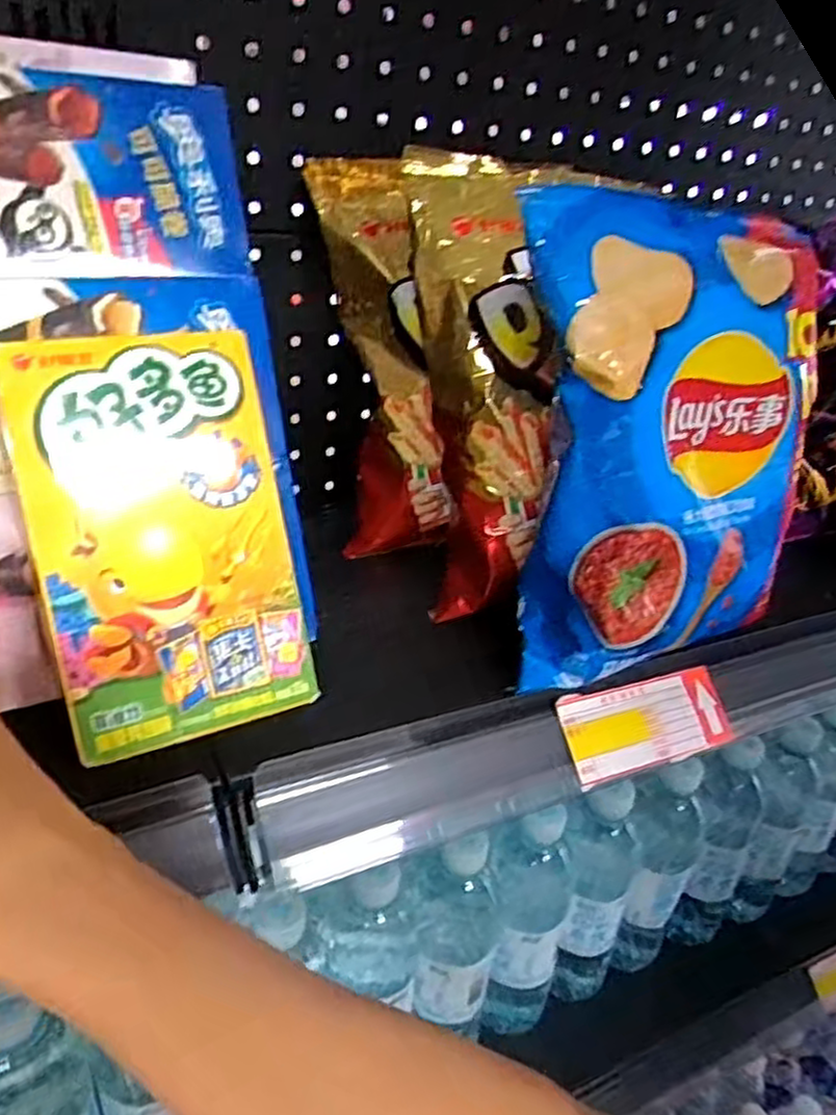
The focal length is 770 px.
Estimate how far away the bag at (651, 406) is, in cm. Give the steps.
Edges: (577, 183), (577, 689)
Real size ~ 22.7 cm
Size in pixels = 689 - 183 = 506 px
Depth = focal length * real size / size in pixels = 770 * 22.7 / 506 = 34.5 cm
